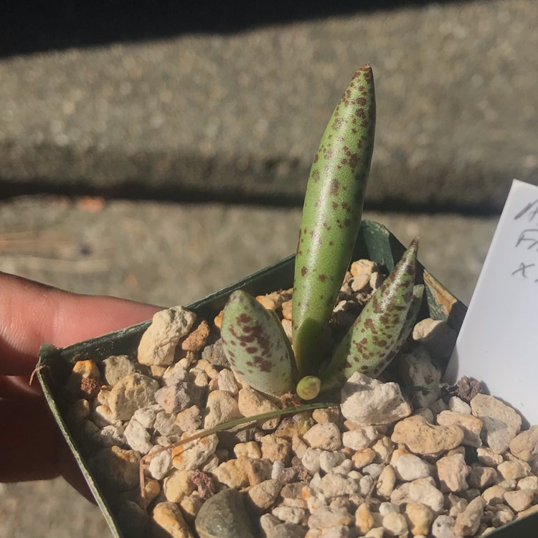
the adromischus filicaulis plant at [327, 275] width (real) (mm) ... 32
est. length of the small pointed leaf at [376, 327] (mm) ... 30
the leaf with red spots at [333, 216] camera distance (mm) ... 157
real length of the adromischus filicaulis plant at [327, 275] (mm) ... 58
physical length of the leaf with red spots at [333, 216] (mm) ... 55
